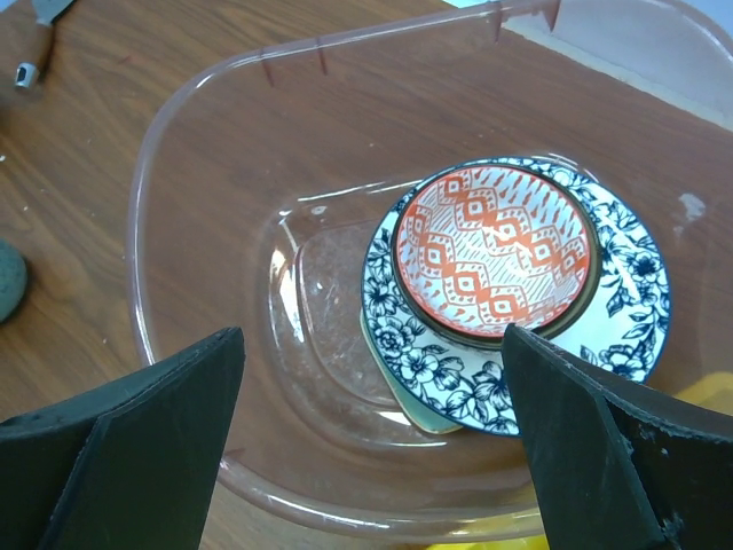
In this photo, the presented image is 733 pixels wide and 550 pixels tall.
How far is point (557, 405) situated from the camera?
0.342 feet

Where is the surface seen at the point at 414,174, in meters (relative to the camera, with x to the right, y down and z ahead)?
(0.039, -0.110, 0.462)

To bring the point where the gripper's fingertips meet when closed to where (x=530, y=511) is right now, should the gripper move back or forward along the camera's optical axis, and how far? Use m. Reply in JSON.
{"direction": "forward", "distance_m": 0.057}

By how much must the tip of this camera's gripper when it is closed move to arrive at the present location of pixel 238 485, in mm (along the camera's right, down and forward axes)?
(-67, 83, 73)

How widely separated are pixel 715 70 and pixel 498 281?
21.6cm

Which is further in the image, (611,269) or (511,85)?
(511,85)

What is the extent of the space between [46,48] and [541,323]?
0.687 meters

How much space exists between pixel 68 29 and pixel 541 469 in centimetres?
77.0

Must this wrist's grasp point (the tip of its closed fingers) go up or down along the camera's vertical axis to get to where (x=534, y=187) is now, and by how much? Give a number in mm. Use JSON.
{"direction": "up", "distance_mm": 80}

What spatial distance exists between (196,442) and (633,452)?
3.74 inches

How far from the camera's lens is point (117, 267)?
45.9 centimetres

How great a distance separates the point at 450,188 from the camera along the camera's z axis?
30.7 centimetres

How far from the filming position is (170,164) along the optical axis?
31.6 cm

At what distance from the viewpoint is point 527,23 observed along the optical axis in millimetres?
334

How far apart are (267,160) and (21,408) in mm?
337

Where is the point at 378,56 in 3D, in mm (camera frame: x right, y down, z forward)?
(2, -170, 338)

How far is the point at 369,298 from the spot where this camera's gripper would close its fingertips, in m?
0.187

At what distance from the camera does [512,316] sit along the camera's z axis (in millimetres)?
298

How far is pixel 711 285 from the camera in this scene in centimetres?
39.2

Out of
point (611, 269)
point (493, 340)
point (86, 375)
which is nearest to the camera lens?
point (493, 340)

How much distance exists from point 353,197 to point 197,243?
0.545 feet

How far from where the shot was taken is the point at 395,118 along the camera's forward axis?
490 mm

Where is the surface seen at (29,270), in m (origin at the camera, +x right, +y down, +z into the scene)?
(-0.366, -0.012, 0.470)

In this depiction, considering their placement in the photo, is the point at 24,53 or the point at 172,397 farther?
the point at 24,53

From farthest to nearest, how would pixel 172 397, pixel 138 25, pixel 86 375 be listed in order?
pixel 138 25
pixel 86 375
pixel 172 397

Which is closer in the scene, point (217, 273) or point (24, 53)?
point (217, 273)

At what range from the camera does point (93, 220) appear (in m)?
0.484
